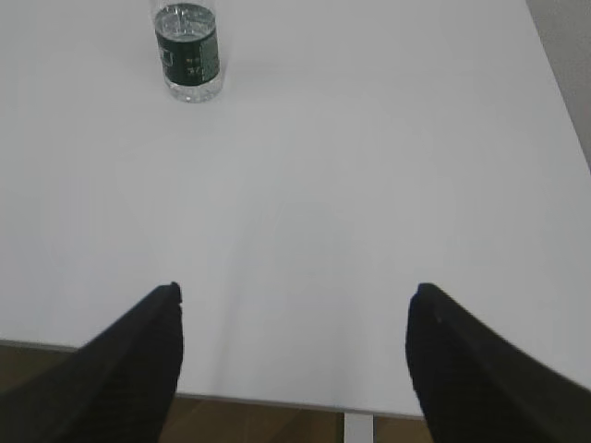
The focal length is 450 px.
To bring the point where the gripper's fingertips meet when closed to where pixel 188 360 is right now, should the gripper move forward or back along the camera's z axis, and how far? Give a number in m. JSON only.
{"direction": "forward", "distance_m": 0.212}

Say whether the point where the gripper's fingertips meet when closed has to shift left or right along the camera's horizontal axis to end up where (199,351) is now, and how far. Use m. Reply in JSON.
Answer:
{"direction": "left", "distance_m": 0.071}

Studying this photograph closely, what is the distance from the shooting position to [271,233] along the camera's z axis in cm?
39.8

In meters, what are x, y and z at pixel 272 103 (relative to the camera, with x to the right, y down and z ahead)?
(-0.027, -0.109, 0.489)

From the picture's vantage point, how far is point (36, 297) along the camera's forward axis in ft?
1.154

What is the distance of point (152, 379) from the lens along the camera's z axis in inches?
3.78

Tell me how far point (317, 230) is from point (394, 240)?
6.9cm

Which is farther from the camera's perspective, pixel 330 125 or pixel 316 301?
pixel 330 125

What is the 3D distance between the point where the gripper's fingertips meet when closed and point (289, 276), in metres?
0.257

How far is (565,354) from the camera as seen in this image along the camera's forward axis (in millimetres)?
356

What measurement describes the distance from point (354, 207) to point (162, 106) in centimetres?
22.7

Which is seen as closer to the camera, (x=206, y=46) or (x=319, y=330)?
(x=319, y=330)

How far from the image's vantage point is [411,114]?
49.5 cm

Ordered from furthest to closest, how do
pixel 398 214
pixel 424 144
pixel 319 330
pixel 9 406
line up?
pixel 424 144
pixel 398 214
pixel 319 330
pixel 9 406

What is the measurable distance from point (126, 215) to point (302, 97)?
8.83 inches

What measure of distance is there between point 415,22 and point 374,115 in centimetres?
18.6

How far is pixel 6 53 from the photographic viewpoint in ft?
1.642

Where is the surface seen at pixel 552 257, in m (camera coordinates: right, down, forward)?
(0.226, 0.047, 0.405)

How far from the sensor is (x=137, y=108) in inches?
18.56

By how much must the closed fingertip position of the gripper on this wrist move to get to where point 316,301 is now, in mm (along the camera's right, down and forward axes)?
(16, 53, 244)

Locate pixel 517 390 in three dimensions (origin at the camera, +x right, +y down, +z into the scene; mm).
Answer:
(34, 29, 71)

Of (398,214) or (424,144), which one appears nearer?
(398,214)

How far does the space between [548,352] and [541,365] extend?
1.073 ft

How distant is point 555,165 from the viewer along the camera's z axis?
0.467 metres

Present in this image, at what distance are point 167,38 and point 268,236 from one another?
0.667ft

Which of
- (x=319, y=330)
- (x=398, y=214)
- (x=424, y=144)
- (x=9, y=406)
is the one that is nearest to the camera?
(x=9, y=406)

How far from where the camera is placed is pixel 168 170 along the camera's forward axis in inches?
16.87
